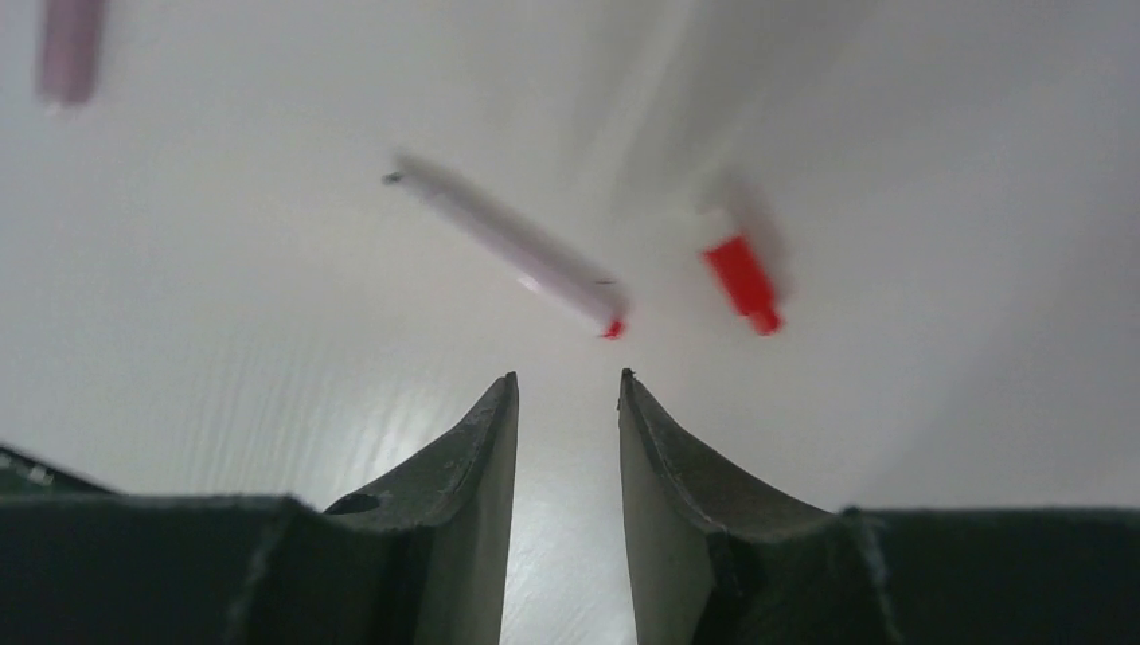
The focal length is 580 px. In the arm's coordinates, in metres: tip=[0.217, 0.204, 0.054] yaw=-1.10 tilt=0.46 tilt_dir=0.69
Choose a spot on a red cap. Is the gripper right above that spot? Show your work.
Red cap: pixel (734, 262)
Where the gripper would land: (584, 316)
Gap right in the picture ≈ 0.044 m
Gap up in the picture ≈ 0.022 m
Picture right, in the arm's axes = (cos(yaw), sin(yaw)) = (cos(-1.10), sin(-1.10)) = (0.454, -0.891)
Picture up, in the arm's axes = (-sin(yaw), cos(yaw)) = (0.891, 0.454)
Move = gap right × picture right + gap up × picture up = 0.044 × (0.454, -0.891) + 0.022 × (0.891, 0.454) = (0.040, -0.029) m
Target = tip + move = (0.217, 0.204) + (0.040, -0.029) = (0.257, 0.175) m
Distance to move = √(0.040² + (-0.029)²) = 0.049 m
Lined up (within 0.02 m)? 0.049 ≥ 0.02, so no
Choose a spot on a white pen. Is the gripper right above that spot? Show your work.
White pen: pixel (559, 274)
Where the gripper would land: (584, 316)
Gap right in the picture ≈ -0.008 m
Gap up in the picture ≈ 0.013 m
Picture right, in the arm's axes = (cos(yaw), sin(yaw)) = (cos(-1.10), sin(-1.10)) = (0.454, -0.891)
Picture up, in the arm's axes = (-sin(yaw), cos(yaw)) = (0.891, 0.454)
Move = gap right × picture right + gap up × picture up = -0.008 × (0.454, -0.891) + 0.013 × (0.891, 0.454) = (0.008, 0.013) m
Target = tip + move = (0.217, 0.204) + (0.008, 0.013) = (0.225, 0.217) m
Distance to move = √(0.008² + 0.013²) = 0.015 m
Lined up (within 0.02 m)? 0.015 < 0.02, so yes
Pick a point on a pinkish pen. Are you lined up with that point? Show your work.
Pinkish pen: pixel (73, 26)
Where the gripper would land: (584, 316)
Gap right in the picture ≈ -0.151 m
Gap up in the picture ≈ 0.086 m
Picture right, in the arm's axes = (cos(yaw), sin(yaw)) = (cos(-1.10), sin(-1.10)) = (0.454, -0.891)
Picture up, in the arm's axes = (-sin(yaw), cos(yaw)) = (0.891, 0.454)
Move = gap right × picture right + gap up × picture up = -0.151 × (0.454, -0.891) + 0.086 × (0.891, 0.454) = (0.008, 0.174) m
Target = tip + move = (0.217, 0.204) + (0.008, 0.174) = (0.225, 0.378) m
Distance to move = √(0.008² + 0.174²) = 0.174 m
Lined up (within 0.02 m)? 0.174 ≥ 0.02, so no
